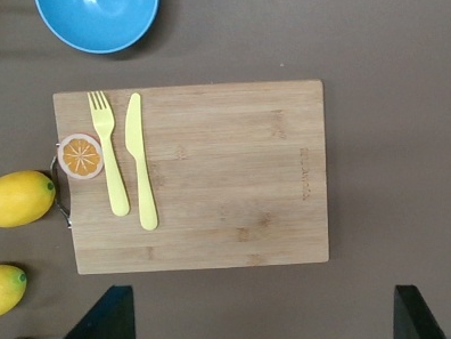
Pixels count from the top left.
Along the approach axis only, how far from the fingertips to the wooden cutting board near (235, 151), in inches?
Approximately 15.3 in.
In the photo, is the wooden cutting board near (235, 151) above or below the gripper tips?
The wooden cutting board near (235, 151) appears above the gripper tips in the photo.
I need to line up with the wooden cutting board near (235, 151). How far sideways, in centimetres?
That's 6.2 cm to the left.
